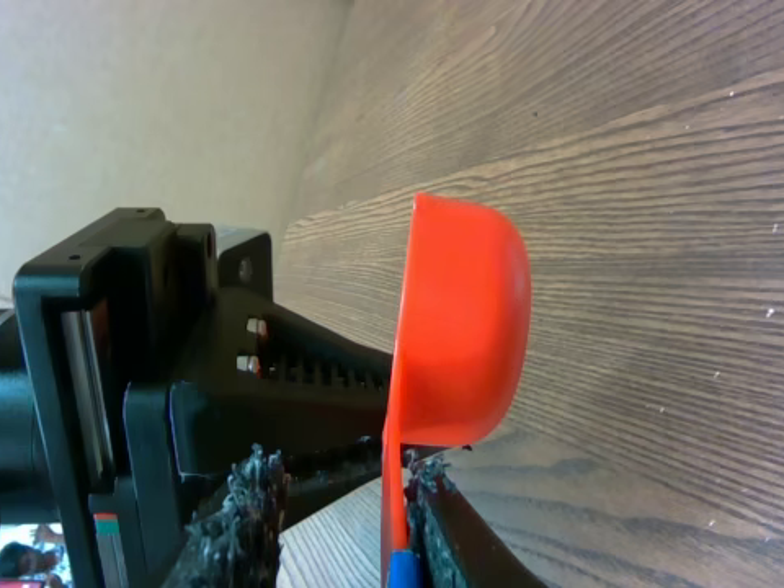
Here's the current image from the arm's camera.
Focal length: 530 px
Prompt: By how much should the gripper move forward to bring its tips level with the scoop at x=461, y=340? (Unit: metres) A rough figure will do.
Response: 0.03

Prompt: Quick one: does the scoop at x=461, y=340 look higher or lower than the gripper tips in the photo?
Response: higher

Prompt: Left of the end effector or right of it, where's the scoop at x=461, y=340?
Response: right

